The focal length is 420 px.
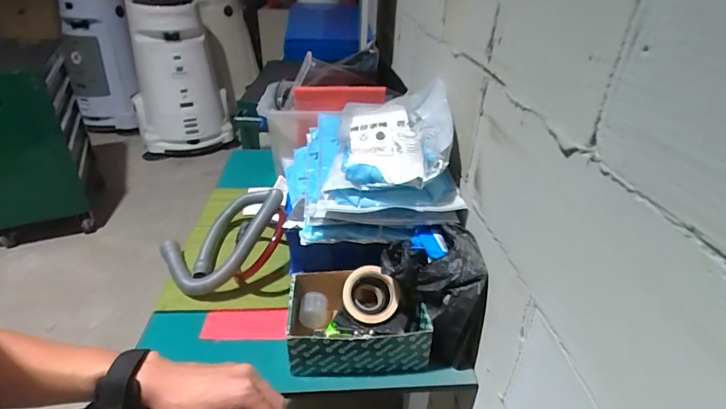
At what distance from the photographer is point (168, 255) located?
3.073 ft

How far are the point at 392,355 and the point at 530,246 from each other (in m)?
0.29

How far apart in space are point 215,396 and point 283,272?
1.849 ft

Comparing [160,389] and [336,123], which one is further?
[336,123]

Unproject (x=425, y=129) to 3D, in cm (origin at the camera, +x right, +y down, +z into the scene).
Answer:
(11.8, -14.1, 78.4)

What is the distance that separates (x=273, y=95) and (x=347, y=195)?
846 mm

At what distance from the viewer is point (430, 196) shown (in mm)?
815

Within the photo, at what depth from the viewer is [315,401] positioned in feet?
5.05

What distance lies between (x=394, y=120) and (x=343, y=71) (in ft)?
1.81

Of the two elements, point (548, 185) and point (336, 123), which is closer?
point (548, 185)

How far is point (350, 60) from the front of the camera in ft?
4.26

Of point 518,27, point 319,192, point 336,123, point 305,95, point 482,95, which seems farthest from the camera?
point 305,95

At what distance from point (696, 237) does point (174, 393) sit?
1.464ft

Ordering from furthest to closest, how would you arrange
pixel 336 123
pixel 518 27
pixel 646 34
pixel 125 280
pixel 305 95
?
1. pixel 125 280
2. pixel 305 95
3. pixel 336 123
4. pixel 518 27
5. pixel 646 34

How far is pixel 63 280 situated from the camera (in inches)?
86.41

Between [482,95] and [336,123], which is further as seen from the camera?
[336,123]

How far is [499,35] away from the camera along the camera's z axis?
0.67 m

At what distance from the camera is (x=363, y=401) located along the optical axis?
1.53 meters

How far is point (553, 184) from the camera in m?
0.53

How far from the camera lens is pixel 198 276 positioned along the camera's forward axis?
2.927 ft

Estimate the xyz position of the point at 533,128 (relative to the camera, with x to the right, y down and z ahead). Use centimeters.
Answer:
(22.9, -10.2, 56.2)

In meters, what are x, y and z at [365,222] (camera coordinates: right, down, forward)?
(0.006, 0.034, 0.803)

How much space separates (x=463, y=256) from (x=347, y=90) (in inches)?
28.33
